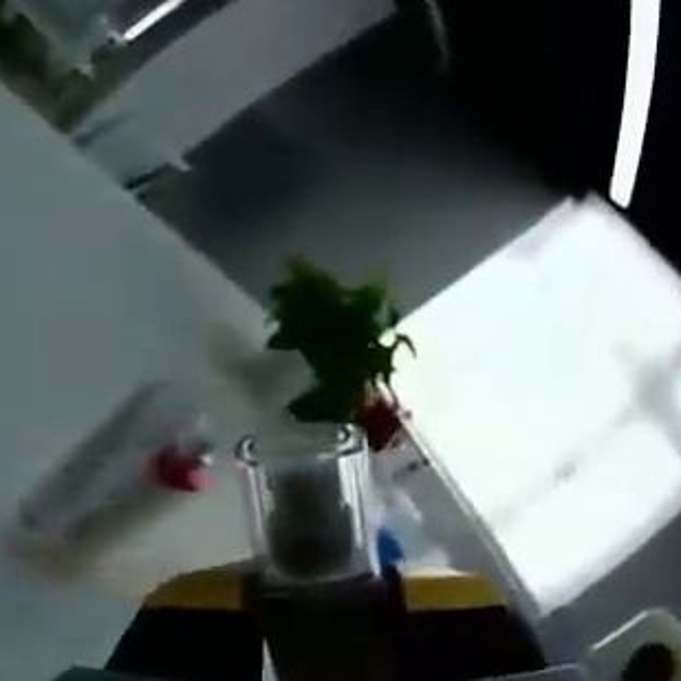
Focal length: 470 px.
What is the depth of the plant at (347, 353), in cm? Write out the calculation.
Physical span: about 28.6 cm
Edges: (275, 331), (393, 368)
Apparent span = sqrt((393 - 275)^2 + (368 - 331)^2) = 124 px
Distance = focal length * physical span / apparent span = 470 * 28.6 / 124 = 108.4 cm
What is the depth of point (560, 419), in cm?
208.9
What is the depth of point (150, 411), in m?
0.24
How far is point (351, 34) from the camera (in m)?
2.48
